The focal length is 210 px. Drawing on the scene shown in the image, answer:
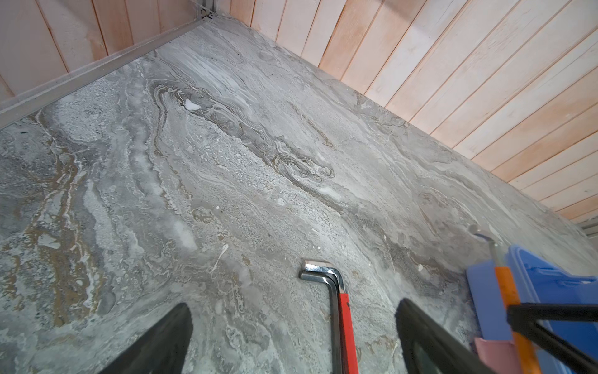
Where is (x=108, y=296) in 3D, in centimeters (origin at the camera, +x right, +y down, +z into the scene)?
(-14.6, 7.6, 16.5)

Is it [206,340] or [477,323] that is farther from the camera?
[477,323]

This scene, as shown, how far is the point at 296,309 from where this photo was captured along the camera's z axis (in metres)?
0.210

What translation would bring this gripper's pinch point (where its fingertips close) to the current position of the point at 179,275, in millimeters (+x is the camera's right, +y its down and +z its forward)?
(-102, 19, 94)

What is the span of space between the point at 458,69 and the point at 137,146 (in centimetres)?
62.8

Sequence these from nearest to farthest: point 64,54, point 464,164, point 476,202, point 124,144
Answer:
point 124,144 < point 64,54 < point 476,202 < point 464,164

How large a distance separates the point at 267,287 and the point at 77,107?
0.282m

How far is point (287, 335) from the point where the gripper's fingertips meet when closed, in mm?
125

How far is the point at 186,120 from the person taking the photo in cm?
28.0

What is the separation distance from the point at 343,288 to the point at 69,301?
0.239m

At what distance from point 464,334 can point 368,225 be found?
0.171m

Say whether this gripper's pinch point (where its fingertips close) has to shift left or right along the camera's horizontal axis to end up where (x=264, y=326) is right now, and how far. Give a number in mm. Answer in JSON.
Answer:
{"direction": "left", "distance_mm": 26}

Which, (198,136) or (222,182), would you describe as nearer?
(222,182)

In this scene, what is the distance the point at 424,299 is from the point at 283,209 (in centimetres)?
21.4

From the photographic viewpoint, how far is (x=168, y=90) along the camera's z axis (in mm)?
297

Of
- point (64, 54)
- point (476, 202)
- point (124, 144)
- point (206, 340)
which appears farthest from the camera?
point (476, 202)

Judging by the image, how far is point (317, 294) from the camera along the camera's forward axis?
0.225 metres

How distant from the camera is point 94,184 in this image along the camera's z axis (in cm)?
20.1

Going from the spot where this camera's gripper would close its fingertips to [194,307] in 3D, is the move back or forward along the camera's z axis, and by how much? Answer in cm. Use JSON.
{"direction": "forward", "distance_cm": 8.7}

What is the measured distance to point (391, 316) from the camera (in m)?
0.244

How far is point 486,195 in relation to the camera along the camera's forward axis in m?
0.487

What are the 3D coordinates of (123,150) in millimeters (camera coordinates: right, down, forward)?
(-185, -43, 228)

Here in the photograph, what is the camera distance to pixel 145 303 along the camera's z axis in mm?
171

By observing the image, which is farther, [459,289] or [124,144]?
[459,289]

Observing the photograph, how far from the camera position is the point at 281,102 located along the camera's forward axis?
37.9 cm

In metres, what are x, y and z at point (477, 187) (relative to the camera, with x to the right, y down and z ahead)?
(0.434, -0.011, 0.493)

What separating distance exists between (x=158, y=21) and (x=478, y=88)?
700 mm
